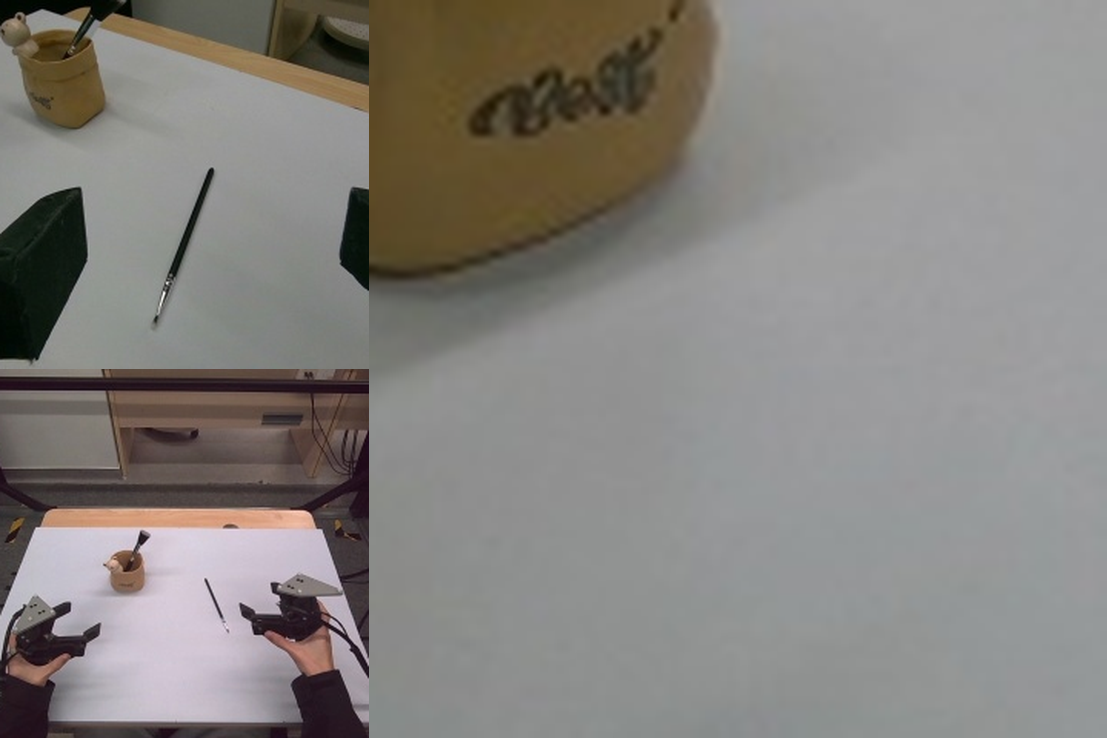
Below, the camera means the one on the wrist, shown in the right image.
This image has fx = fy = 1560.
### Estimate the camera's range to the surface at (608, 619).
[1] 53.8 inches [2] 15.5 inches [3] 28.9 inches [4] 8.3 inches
4

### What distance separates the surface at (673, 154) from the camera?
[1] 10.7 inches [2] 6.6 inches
1

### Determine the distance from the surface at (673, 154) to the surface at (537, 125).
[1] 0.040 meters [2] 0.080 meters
1

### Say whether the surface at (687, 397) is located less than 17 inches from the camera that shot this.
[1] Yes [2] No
1

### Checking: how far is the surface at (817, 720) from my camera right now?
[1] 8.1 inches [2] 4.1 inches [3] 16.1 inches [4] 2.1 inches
1

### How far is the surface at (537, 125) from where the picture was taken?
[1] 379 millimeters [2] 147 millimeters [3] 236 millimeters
3

